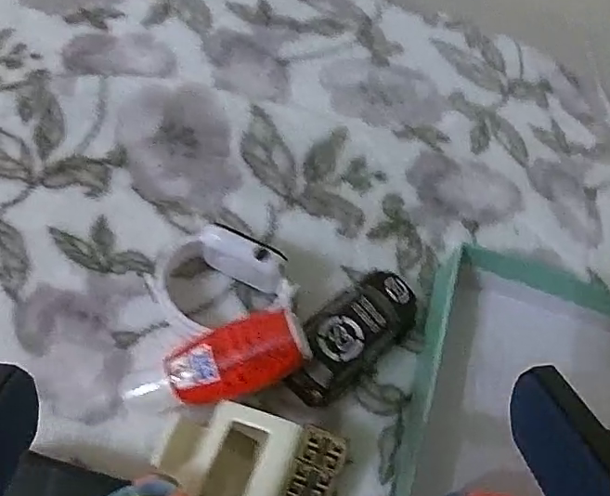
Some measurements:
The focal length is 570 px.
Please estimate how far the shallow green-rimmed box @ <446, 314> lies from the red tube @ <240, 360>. 9.2 cm
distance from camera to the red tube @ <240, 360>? 20.8 cm
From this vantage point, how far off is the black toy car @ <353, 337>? 23.2 cm
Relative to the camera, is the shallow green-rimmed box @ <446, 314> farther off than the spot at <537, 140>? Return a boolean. false
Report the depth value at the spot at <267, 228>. 27.6 cm
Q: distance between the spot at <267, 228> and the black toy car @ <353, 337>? 7.4 cm
